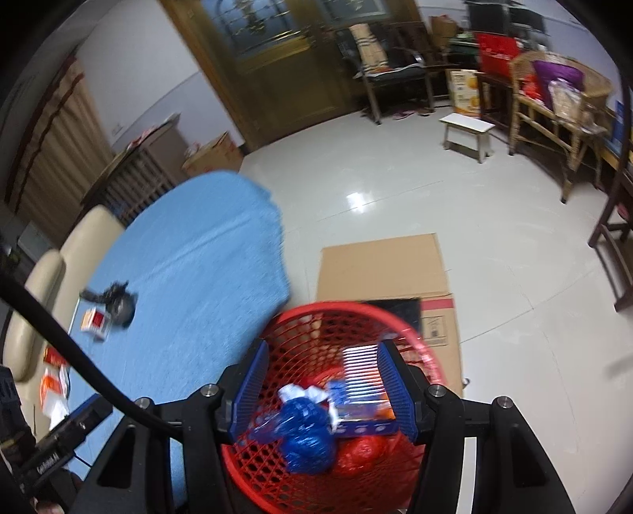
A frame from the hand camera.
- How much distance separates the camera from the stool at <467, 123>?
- About 1013 millimeters from the camera.
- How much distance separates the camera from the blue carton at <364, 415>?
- About 233 millimeters from the camera.
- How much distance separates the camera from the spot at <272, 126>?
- About 2180 millimeters from the camera.
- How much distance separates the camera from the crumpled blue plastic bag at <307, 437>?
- About 224 millimeters from the camera.
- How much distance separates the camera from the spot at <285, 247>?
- About 1241 millimeters from the camera.
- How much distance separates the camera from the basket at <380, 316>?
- About 238 millimeters from the camera.
